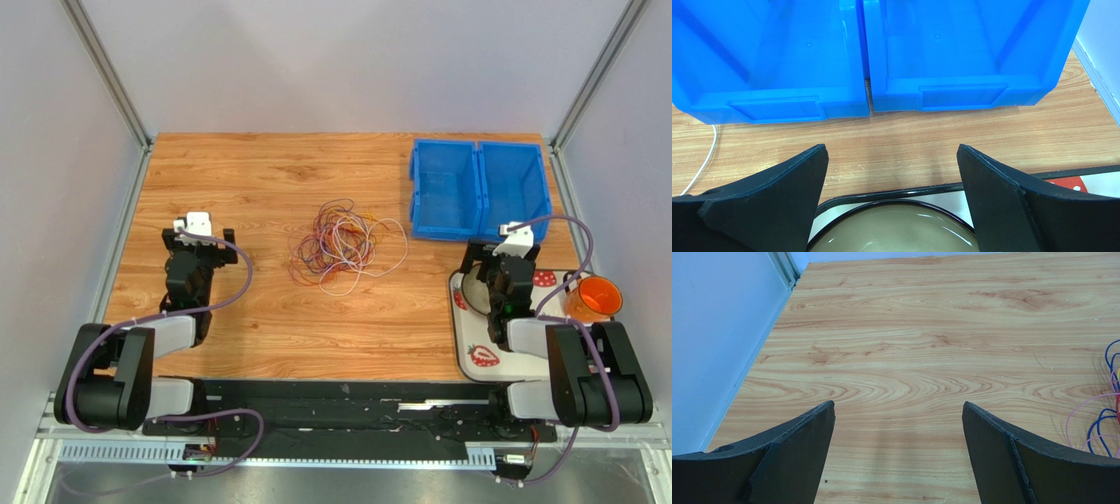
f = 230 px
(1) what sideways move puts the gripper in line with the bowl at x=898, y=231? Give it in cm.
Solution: Right: 0.4 cm
